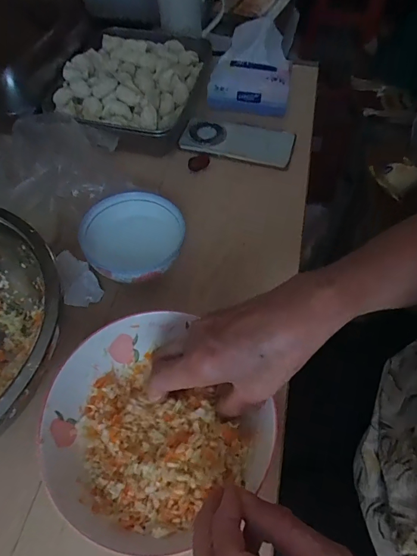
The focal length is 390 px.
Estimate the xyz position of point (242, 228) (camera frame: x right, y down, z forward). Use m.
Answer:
(0.042, -0.062, 0.481)

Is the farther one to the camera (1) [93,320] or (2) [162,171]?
(2) [162,171]

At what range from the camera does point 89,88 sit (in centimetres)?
54.2

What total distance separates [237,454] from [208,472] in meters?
0.030

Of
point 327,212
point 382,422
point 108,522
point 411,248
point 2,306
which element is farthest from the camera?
point 327,212

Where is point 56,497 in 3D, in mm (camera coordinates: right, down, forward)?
(-105, 153, 270)

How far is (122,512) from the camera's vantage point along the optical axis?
0.281 meters

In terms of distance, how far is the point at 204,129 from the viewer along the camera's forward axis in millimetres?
568

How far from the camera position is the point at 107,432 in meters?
0.314

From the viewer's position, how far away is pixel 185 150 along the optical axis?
0.554 meters

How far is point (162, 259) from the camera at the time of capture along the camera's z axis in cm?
39.9

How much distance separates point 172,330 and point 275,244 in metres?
0.175

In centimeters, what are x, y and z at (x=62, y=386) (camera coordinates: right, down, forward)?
(-11.9, 8.9, 31.7)

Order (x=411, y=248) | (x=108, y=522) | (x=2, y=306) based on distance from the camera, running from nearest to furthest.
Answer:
(x=108, y=522), (x=411, y=248), (x=2, y=306)

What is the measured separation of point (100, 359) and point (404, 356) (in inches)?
11.28

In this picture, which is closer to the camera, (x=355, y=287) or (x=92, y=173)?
(x=355, y=287)

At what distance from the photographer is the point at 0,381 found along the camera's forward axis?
341 millimetres

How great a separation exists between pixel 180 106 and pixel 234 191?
15.8 cm

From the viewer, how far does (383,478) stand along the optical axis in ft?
1.098

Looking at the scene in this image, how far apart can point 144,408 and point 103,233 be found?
18.8 cm

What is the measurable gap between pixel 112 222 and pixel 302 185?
23.0 centimetres

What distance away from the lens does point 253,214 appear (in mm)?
486

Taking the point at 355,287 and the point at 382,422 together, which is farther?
the point at 382,422
